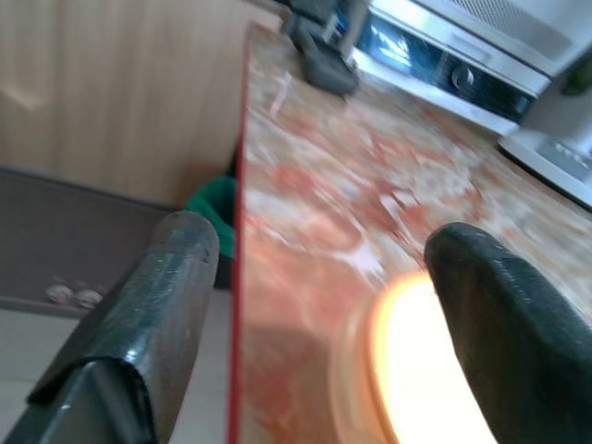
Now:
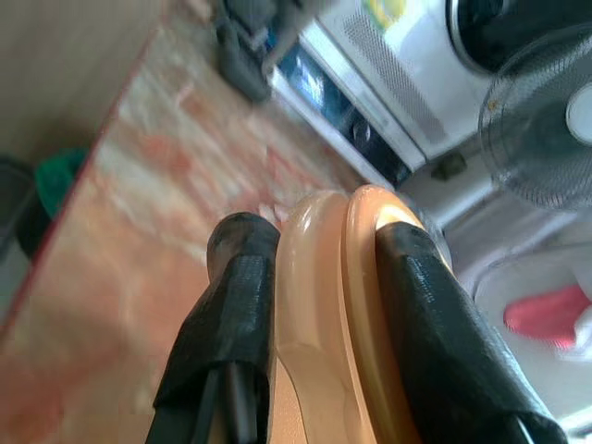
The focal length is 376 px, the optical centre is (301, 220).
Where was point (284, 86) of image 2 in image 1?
[367, 63]
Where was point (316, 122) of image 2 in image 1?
[410, 86]
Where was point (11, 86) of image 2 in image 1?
[151, 148]
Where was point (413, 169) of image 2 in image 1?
[536, 94]
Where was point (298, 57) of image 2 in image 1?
[373, 28]
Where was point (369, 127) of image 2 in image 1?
[469, 69]
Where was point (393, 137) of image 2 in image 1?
[501, 69]
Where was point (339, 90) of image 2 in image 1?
[425, 42]
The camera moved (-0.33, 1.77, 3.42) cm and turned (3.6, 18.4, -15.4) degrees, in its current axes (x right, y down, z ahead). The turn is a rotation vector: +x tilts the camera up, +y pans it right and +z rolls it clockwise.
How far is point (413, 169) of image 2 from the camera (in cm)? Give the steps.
In image 1: (536, 94)
Lens distortion: small
With the camera's turn undone = (536, 94) rotated by (-3.6, -18.4, 15.4) degrees = (409, 177)
Disparity in y = 177 − 169 = 8 px, too small to triangulate
Estimated depth ≈ 118.0 cm
